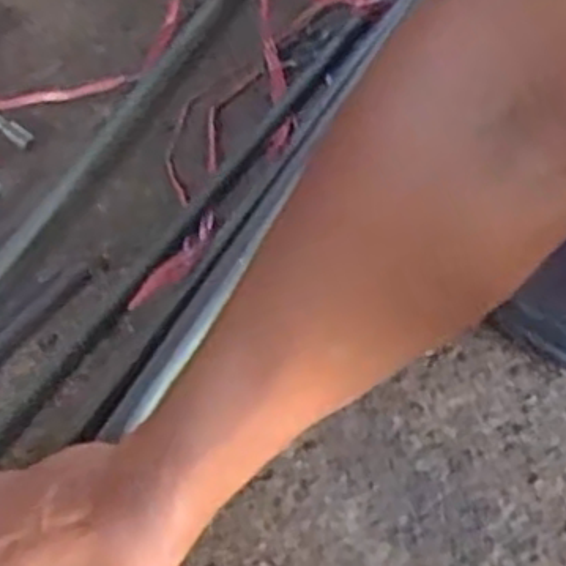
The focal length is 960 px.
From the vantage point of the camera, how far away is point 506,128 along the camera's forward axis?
27.8cm

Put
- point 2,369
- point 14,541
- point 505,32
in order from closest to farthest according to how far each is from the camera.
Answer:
1. point 505,32
2. point 14,541
3. point 2,369

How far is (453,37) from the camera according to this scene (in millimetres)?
279

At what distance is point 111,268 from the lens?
59.2 cm

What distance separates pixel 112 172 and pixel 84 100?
63 millimetres

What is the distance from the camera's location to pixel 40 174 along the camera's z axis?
649 mm

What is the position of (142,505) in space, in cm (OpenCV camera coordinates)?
(-5.8, 9.2, 39.4)

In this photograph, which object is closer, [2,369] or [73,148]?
[2,369]

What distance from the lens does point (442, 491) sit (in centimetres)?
50.4

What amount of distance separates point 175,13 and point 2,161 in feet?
0.587

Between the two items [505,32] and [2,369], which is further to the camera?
[2,369]

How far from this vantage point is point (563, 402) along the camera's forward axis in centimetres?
53.3

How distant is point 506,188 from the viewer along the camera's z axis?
29.2 centimetres

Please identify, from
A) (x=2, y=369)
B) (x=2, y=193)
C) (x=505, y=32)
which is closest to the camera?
(x=505, y=32)

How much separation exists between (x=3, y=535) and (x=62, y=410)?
0.425 ft

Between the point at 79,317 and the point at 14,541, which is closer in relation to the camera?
the point at 14,541

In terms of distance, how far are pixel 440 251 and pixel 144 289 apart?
10.96 inches

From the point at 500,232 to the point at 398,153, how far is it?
0.041 meters

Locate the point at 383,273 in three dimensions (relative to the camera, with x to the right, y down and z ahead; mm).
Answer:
(32, -3, 309)

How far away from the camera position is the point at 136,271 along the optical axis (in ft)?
1.867

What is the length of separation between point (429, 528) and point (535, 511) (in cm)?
5.4

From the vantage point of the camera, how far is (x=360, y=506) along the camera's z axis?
0.499 metres

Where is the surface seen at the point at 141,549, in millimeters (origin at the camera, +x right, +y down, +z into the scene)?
(-60, 112, 401)
